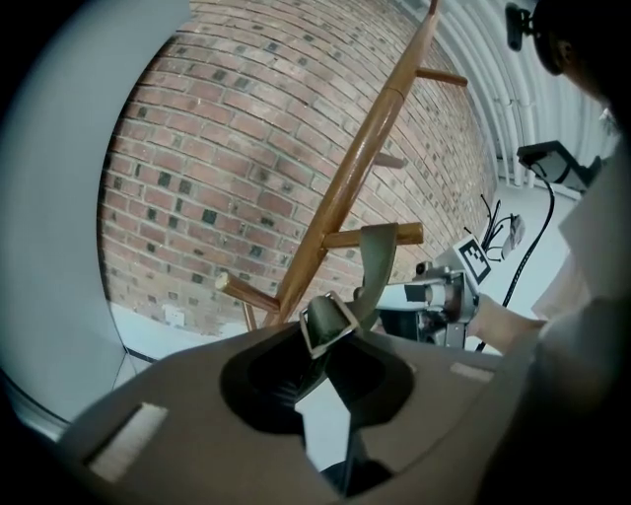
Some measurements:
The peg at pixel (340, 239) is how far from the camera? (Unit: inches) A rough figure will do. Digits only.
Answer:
6
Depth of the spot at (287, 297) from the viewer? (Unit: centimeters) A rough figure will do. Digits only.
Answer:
17
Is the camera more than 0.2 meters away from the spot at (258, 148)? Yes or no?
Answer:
Yes.
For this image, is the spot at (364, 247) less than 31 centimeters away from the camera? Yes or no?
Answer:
Yes.
